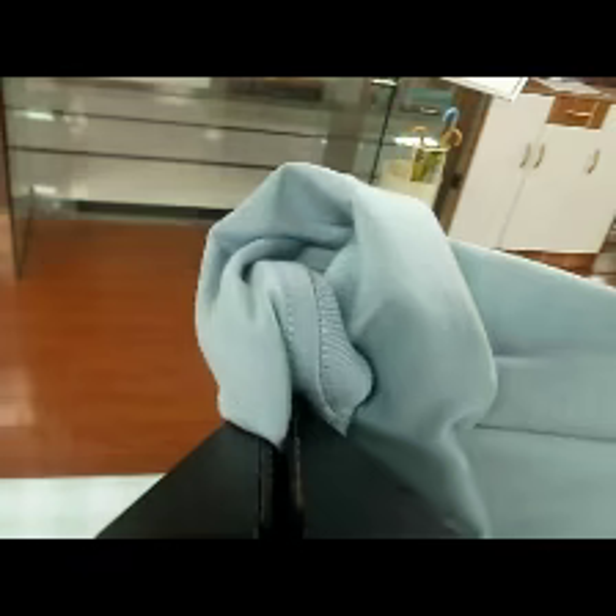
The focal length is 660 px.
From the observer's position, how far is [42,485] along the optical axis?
0.80 metres
